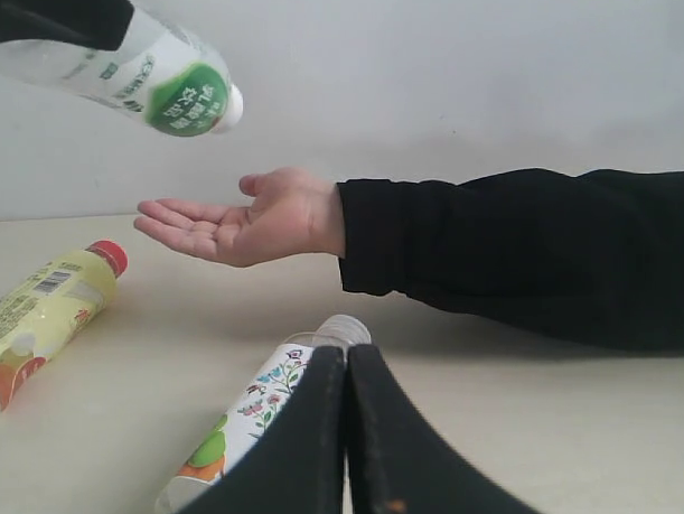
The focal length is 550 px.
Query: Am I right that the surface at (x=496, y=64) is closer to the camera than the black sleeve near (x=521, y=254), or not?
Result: No.
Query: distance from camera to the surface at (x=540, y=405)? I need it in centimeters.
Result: 39.8 centimeters.
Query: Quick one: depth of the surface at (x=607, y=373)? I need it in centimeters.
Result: 42.1 centimeters.
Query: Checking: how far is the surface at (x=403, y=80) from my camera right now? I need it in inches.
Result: 24.9 inches.
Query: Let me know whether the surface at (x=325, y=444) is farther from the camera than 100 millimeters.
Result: No.
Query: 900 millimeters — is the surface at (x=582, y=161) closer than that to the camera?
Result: Yes.
